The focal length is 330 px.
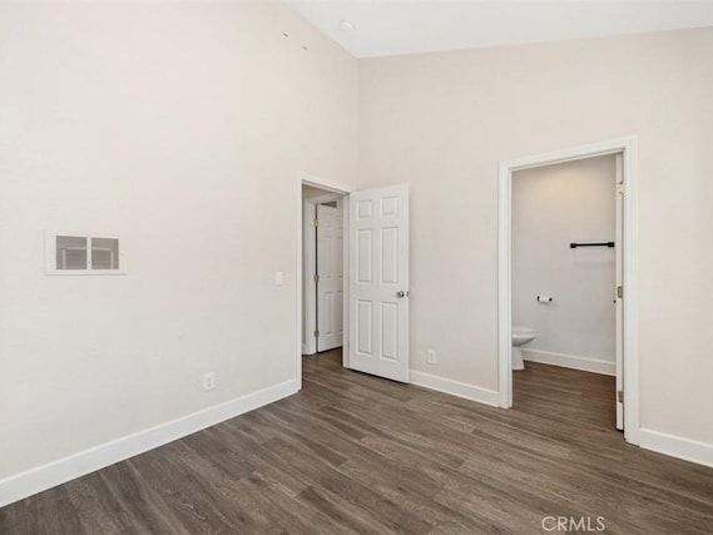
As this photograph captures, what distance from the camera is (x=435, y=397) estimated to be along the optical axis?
2.95 metres

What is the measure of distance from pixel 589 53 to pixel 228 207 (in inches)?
112

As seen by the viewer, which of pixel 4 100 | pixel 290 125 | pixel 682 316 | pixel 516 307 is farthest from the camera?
pixel 516 307

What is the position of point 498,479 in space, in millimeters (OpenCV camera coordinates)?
(777, 1160, 1819)

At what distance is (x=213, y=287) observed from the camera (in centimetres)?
249

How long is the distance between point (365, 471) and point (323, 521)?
416 mm

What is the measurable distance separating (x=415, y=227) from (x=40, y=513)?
10.2ft

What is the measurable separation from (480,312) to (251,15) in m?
3.10

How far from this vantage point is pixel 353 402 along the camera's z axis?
2.84 m

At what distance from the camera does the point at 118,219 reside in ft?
6.70

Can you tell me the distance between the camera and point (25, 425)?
175 cm

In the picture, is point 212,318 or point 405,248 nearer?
point 212,318

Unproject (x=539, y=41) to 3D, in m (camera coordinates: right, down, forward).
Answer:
(1.41, -1.74, 2.55)

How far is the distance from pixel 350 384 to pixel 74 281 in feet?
7.65

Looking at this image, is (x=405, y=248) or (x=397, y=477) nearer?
(x=397, y=477)

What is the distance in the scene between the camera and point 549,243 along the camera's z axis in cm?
396

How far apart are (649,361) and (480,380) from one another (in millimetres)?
1161

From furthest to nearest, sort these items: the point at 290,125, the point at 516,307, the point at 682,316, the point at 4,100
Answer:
the point at 516,307 → the point at 290,125 → the point at 682,316 → the point at 4,100

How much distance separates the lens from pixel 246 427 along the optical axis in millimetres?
2440

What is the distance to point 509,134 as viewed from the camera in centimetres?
273

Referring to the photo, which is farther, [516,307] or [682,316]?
[516,307]

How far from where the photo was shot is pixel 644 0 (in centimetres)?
196

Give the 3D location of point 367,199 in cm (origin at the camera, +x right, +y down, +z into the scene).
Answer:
(12, -72, 353)
